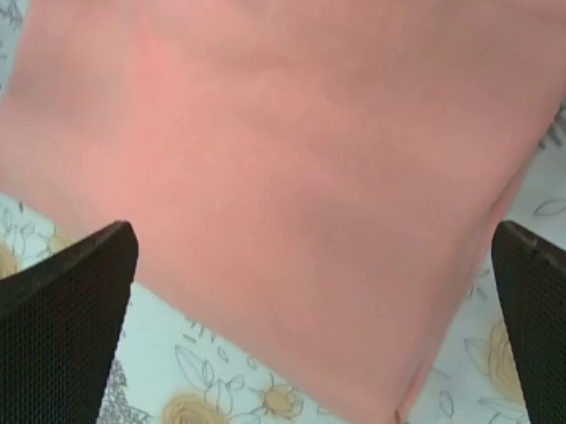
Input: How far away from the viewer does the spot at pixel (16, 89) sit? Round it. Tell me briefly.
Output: I'd estimate 30 cm.
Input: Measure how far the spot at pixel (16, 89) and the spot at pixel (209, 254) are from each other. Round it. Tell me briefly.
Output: It's about 12 cm.
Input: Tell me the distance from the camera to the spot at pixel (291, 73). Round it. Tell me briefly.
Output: 24 cm or so.
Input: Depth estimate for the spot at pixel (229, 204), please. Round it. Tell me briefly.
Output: Approximately 26 cm.
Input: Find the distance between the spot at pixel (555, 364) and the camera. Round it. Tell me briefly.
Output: About 11 cm.
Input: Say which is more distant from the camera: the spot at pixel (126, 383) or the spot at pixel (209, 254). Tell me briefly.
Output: the spot at pixel (126, 383)
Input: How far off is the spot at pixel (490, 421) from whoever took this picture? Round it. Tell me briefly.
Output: 25 cm or so.
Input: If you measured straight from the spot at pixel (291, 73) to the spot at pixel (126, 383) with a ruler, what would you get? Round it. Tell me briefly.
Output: Somewhere around 19 cm.
